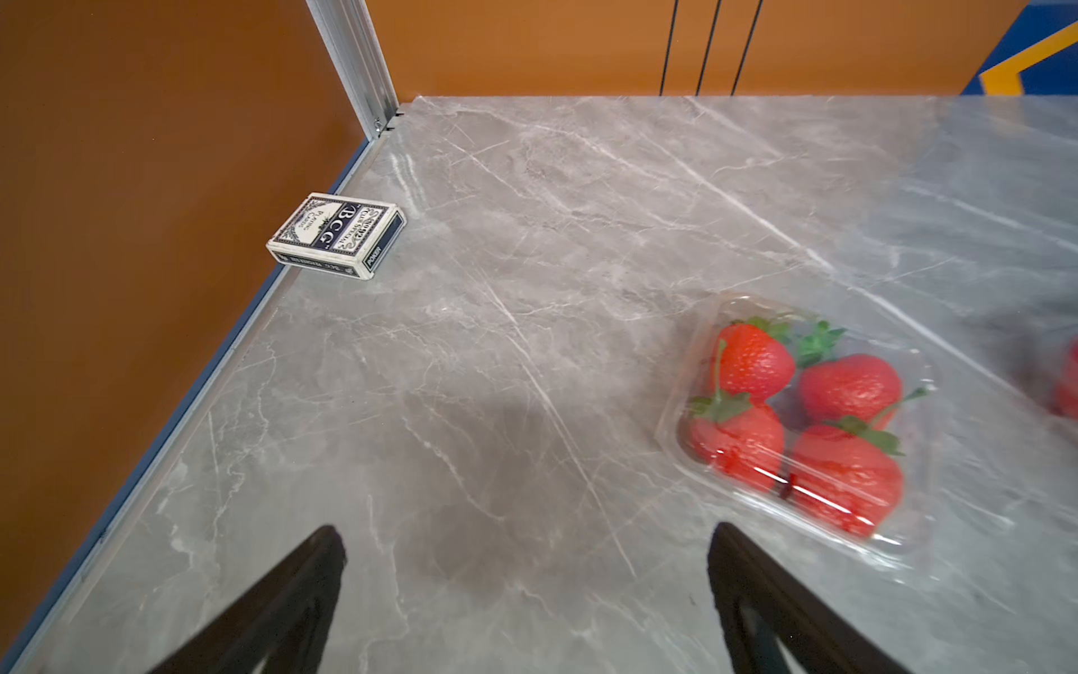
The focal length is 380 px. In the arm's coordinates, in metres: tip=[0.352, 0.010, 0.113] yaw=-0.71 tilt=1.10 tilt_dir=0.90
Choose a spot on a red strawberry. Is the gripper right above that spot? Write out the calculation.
Red strawberry: pixel (855, 385)
Spot straight below the gripper: (547, 583)
Offset right in the image ~ 0.147 m
Offset up in the image ~ 0.068 m
Image right, in the arm's axes = (cos(yaw), sin(yaw)) = (cos(-0.71), sin(-0.71)) = (0.758, -0.652)
Image up, in the arm's axes = (-sin(yaw), cos(yaw)) = (0.652, 0.758)
Move = offset right * image right + offset up * image up = 0.147 * (0.758, -0.652) + 0.068 * (0.652, 0.758) = (0.156, -0.044) m
Target = tip + move = (0.352, 0.010) + (0.156, -0.044) = (0.508, -0.034) m
Length of the move = sqrt(0.156**2 + (-0.044)**2) = 0.162 m
Lined up (within 0.02 m)? 0.162 >= 0.02, so no
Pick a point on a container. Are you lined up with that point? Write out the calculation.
Container: pixel (810, 467)
Spot straight below the gripper: (547, 583)
Offset right in the image ~ 0.112 m
Offset up in the image ~ 0.034 m
Image right, in the arm's axes = (cos(yaw), sin(yaw)) = (cos(-0.71), sin(-0.71)) = (0.758, -0.652)
Image up, in the arm's axes = (-sin(yaw), cos(yaw)) = (0.652, 0.758)
Move = offset right * image right + offset up * image up = 0.112 * (0.758, -0.652) + 0.034 * (0.652, 0.758) = (0.107, -0.047) m
Target = tip + move = (0.352, 0.010) + (0.107, -0.047) = (0.459, -0.037) m
Length of the move = sqrt(0.107**2 + (-0.047)**2) = 0.117 m
Lined up (within 0.02 m)? 0.117 >= 0.02, so no
